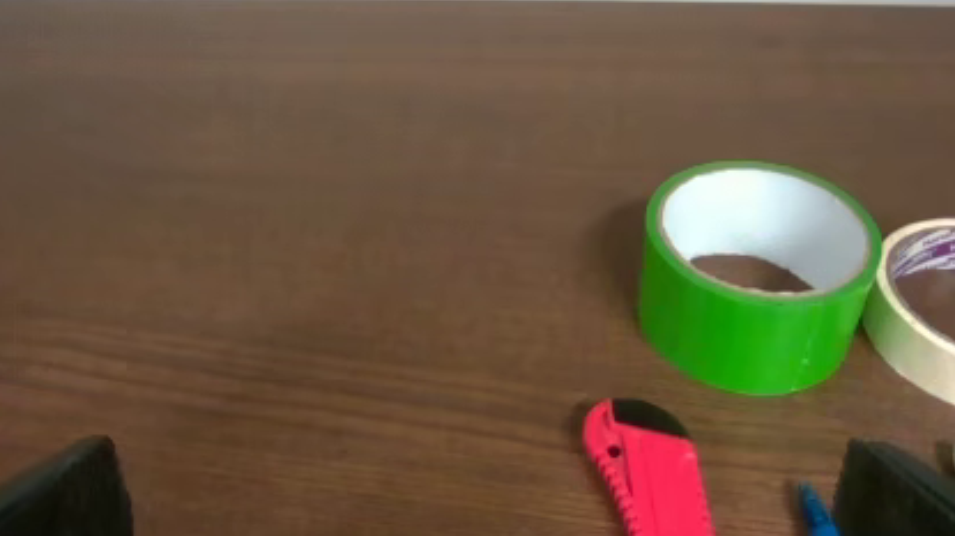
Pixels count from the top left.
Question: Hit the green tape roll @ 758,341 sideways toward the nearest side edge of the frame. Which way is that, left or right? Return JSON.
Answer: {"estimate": "right"}

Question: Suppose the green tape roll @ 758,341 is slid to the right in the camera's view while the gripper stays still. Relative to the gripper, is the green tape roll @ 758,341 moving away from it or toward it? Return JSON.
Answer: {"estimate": "away from it"}

